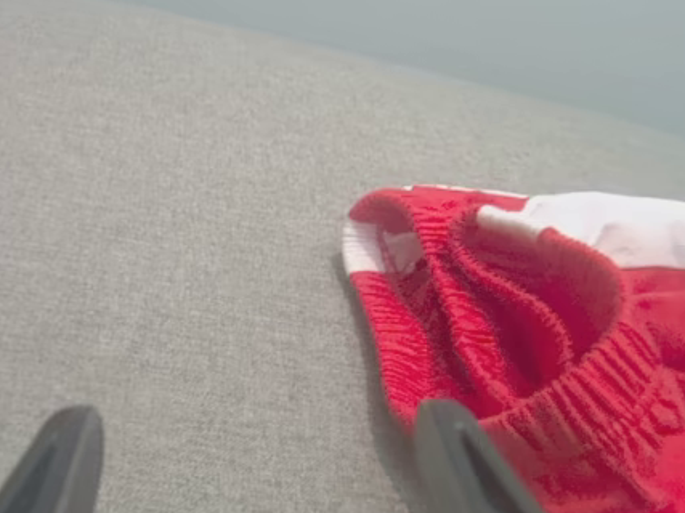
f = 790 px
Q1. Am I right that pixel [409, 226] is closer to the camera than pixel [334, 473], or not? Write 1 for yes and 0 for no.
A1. 0

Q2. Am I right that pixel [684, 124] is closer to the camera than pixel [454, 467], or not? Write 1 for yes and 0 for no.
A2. 0

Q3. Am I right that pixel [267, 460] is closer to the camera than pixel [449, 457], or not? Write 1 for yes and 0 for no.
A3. 0

